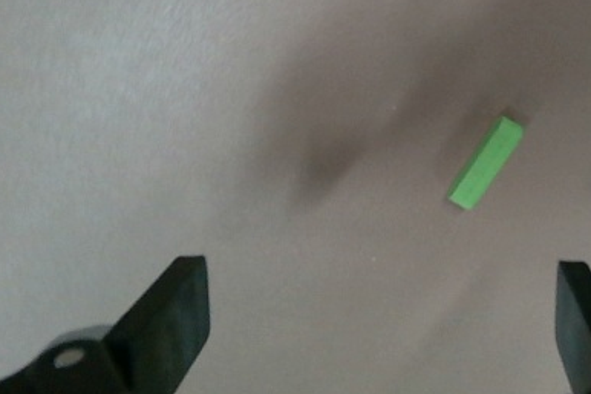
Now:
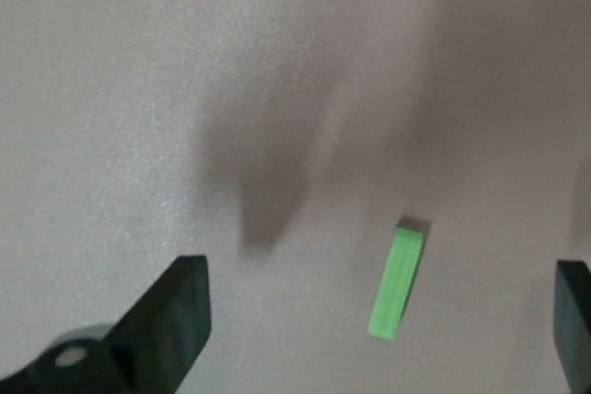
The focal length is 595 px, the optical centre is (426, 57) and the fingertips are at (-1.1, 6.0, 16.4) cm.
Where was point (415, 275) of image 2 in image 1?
[509, 158]
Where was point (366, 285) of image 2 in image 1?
[458, 158]
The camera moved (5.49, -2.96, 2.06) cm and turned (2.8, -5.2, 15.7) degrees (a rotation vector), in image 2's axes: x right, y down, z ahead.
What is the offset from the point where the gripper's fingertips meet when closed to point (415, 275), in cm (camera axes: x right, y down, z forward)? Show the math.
In image 1: (509, 158)
Lens distortion: small
Without the rotation = (509, 158) rotated by (-2.8, 5.2, -15.7) degrees = (594, 156)
Parallax in x = 594 − 415 = 179 px
Pixels from centre = 594 − 426 = 168 px
Depth = (focal length × move right − pixels from centre × move ahead) ÷ parallax = (595 × 5.49 − 168 × 2.06) ÷ 179 = (3266.55 − 346.08) ÷ 179 = 2920.47 ÷ 179 = 16.3 cm
Right of the camera = (x − centre x) × depth ÷ focal length = (415 − 426) × 16.3 ÷ 595 = -0.3 cm
Down from the camera = (y − centre y) × depth ÷ focal length = (275 − 57) × 16.3 ÷ 595 = 6.0 cm
From the fingertips = (right, down, depth) − fingertips = (-0.3, 6.0, 16.3) − (-1.1, 6.0, 16.4) = (0.8, 0.0, -0.1) cm
Between the fingers? yes
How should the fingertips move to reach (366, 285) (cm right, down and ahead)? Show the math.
In image 1: (458, 158)
Lens distortion: small
Without the rotation = (458, 158) rotated by (-2.8, 5.2, -15.7) degrees = (543, 169)
Parallax in x = 543 − 366 = 177 px
Pixels from centre = 543 − 426 = 117 px
Depth = (focal length × move right − pixels from centre × move ahead) ÷ parallax = (595 × 5.49 − 117 × 2.06) ÷ 177 = (3266.55 − 241.02) ÷ 177 = 3025.53 ÷ 177 = 17.1 cm
Right of the camera = (x − centre x) × depth ÷ focal length = (366 − 426) × 17.1 ÷ 595 = -1.7 cm
Down from the camera = (y − centre y) × depth ÷ focal length = (285 − 57) × 17.1 ÷ 595 = 6.6 cm
From the fingertips = (right, down, depth) − fingertips = (-1.7, 6.6, 17.1) − (-1.1, 6.0, 16.4) = (-0.6, 0.6, 0.7) cm
Between the fingers? maybe
